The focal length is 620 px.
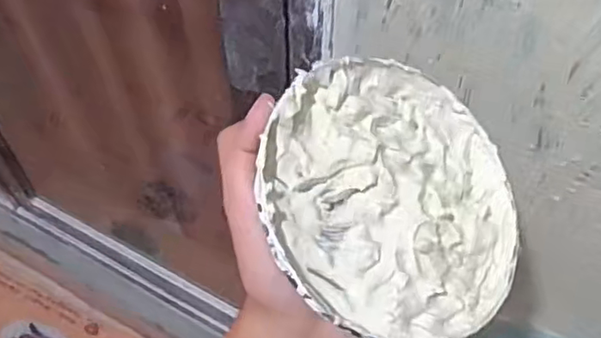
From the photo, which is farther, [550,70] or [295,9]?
[295,9]

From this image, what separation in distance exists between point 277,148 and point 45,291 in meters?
1.537

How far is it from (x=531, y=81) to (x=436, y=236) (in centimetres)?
14.9

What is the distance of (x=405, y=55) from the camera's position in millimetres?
447

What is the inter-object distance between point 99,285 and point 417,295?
141.8 cm

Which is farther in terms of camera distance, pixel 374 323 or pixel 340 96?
pixel 340 96

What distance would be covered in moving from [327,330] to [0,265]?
161.1cm

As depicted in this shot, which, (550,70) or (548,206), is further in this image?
(548,206)

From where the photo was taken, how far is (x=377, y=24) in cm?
44.0

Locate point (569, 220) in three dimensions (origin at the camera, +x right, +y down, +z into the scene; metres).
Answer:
(0.204, 0.039, 0.481)

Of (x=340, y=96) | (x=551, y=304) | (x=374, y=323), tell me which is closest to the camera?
(x=374, y=323)

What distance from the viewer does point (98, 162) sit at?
153.5cm

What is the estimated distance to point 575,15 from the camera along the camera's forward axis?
35.9 centimetres

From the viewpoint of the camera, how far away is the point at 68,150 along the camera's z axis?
4.880ft

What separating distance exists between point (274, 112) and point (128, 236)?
56.47 inches

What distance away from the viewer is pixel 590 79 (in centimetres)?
38.6

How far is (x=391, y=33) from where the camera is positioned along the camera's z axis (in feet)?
1.443

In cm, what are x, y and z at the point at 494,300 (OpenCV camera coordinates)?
(10.0, 6.8, 32.5)

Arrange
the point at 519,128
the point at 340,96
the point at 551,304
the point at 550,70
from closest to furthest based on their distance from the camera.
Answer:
1. the point at 340,96
2. the point at 550,70
3. the point at 519,128
4. the point at 551,304

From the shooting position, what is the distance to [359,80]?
13.43 inches

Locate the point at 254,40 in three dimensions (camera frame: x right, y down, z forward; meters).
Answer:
(-0.039, -0.109, 0.530)

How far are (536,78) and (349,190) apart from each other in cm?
17.1

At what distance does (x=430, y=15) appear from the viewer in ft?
1.353
